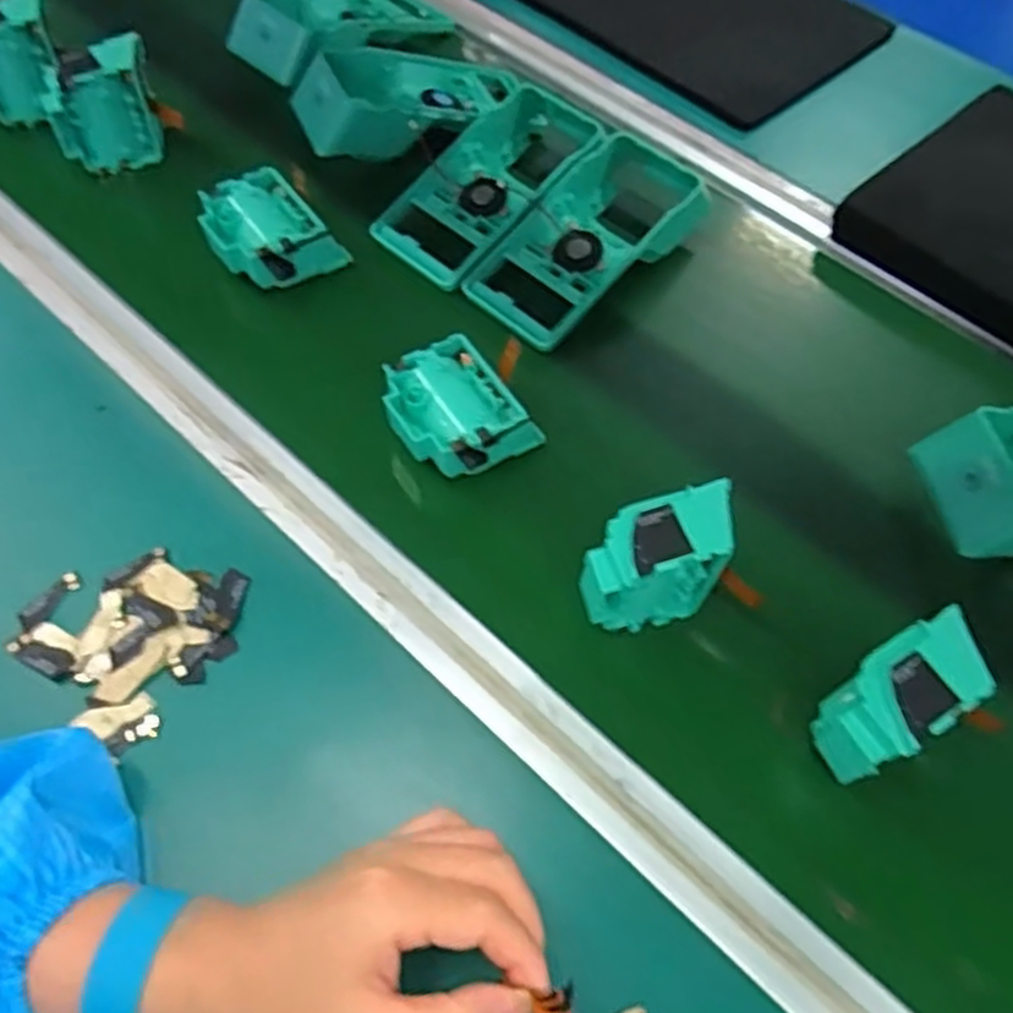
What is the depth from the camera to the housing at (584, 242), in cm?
58.9
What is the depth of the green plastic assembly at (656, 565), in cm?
43.5
